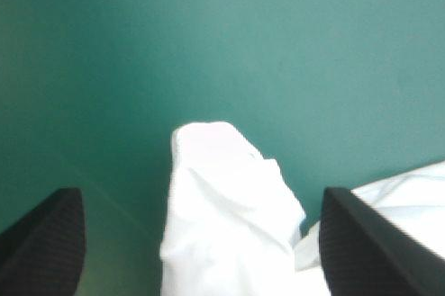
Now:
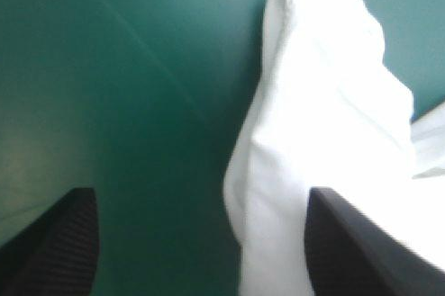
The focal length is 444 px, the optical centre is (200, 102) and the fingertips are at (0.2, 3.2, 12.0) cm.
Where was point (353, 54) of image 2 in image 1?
[236, 175]
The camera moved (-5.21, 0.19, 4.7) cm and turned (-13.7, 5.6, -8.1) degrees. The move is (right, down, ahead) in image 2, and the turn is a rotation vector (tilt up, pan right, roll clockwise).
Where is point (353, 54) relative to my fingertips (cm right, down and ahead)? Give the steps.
In image 1: (236, 175)
Lens distortion: small
With the camera's turn undone = (236, 175) rotated by (13.7, -5.6, 8.1) degrees = (189, 70)
Shift in x = 189 - 353 = -164 px
Pixels from centre = 189 - 200 = -11 px
Depth = (focal length × move right - pixels from centre × move ahead) / shift = (444 × (-5.21) - (-11) × 4.7) / (-164) = (-2313.24 - (-51.7)) / (-164) = -2261.54 / (-164) = 13.8 cm
Right of the camera = (x - centre x) × depth / focal length = (353 - 200) × 13.8 / 444 = 4.8 cm
Down from the camera = (y - centre y) × depth / focal length = (54 - 102) × 13.8 / 444 = -1.5 cm
Offset = (right, down, depth) - fingertips = (4.8, -1.5, 13.8) - (0.2, 3.2, 12.0) = (4.6, -4.7, 1.8) cm
Between the fingers? no
